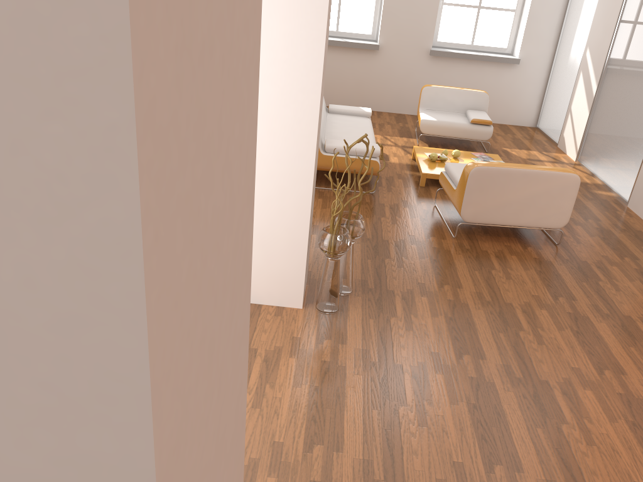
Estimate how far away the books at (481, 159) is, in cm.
628.2
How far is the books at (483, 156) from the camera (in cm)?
643.4
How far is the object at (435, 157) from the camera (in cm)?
611.7
